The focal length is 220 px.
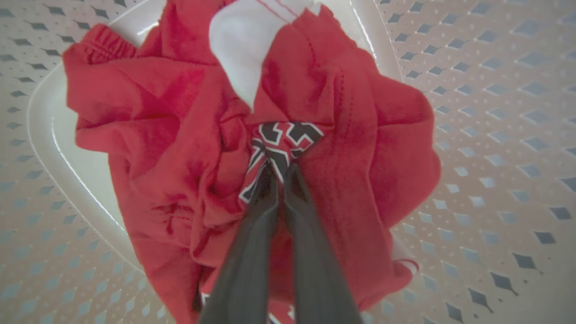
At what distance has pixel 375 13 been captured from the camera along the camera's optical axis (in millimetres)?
145

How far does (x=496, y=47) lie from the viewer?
10.1 centimetres

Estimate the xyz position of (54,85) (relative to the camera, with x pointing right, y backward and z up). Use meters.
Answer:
(-0.155, -0.142, 0.048)

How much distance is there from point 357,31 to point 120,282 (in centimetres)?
24.3

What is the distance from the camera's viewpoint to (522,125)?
0.339 ft

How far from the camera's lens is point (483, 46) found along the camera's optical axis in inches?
4.18

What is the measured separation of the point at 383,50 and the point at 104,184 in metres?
0.232

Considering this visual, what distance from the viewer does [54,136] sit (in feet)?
0.482

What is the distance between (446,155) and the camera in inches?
5.93

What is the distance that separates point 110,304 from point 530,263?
235mm

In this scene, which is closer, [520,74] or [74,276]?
[520,74]

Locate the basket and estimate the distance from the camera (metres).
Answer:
(494, 90), 0.110 metres

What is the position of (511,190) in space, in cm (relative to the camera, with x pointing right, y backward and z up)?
(11.8, -11.1, -1.8)

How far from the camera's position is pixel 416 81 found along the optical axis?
0.504 ft

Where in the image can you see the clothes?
(179,117)

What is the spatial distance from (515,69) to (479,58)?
0.018 metres

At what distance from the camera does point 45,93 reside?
13.9 centimetres

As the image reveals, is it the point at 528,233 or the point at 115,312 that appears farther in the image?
the point at 115,312

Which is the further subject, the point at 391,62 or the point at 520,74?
the point at 391,62
